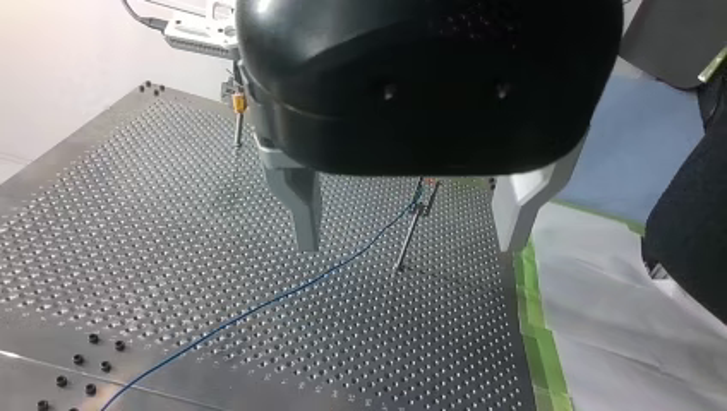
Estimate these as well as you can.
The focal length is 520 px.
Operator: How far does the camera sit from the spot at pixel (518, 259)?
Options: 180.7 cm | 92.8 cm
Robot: 92.8 cm
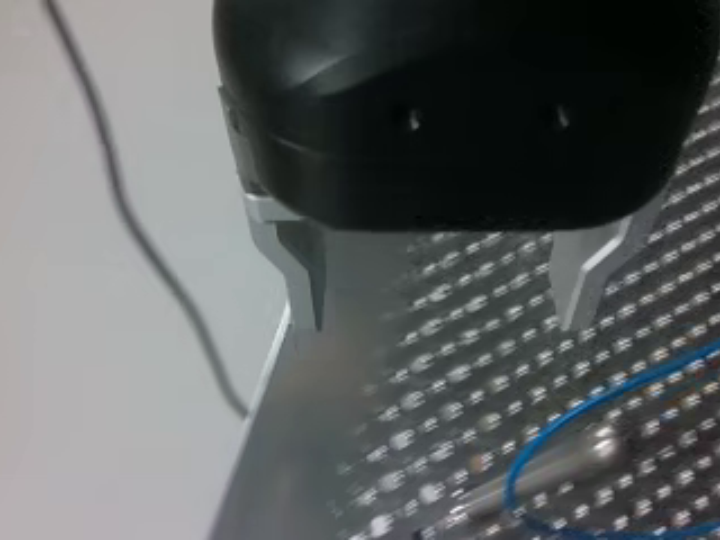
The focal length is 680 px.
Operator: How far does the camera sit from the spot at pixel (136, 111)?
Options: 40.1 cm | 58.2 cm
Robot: 40.1 cm
